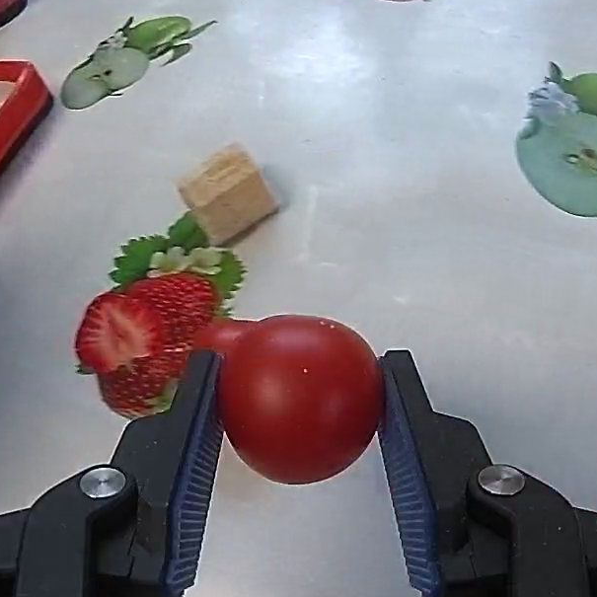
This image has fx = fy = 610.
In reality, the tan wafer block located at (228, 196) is 3.0 centimeters wide.
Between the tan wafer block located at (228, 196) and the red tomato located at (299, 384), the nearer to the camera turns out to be the red tomato.
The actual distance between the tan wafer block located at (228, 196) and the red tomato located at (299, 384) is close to 13.1 centimeters.
